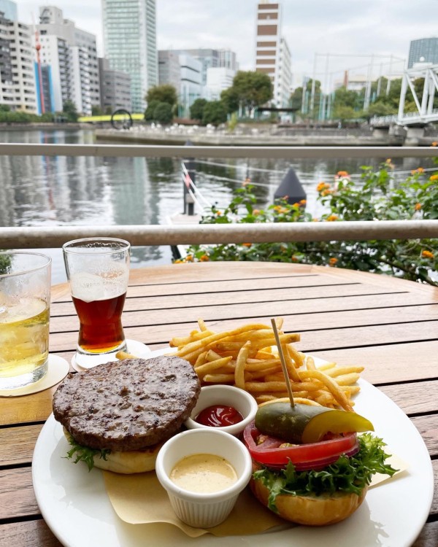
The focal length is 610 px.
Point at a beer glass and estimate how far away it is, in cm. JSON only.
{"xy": [98, 295], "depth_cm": 63.6}
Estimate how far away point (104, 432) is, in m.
0.451
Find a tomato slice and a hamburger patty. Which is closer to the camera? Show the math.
Tomato slice: pixel (298, 451), depth ≈ 42.3 cm
Hamburger patty: pixel (128, 402), depth ≈ 48.0 cm
Depths: 42.3 < 48.0
Closer: tomato slice
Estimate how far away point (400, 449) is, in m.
0.486
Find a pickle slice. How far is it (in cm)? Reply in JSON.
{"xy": [307, 422], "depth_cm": 44.4}
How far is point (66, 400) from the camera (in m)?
0.489
